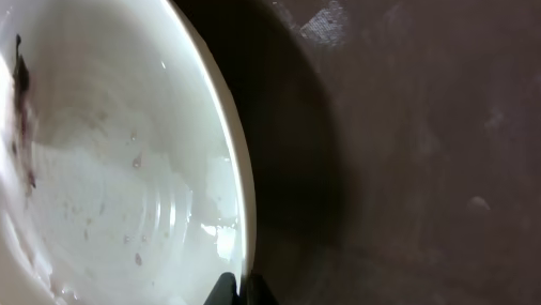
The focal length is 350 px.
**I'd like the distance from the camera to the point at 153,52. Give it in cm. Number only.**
11.8

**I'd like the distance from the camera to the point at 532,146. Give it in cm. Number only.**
8.8

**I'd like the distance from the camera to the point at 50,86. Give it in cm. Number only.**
14.4

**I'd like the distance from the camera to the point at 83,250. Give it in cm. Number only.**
15.0

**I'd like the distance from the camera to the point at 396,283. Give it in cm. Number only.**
10.4

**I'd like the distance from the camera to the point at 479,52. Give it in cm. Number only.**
8.9

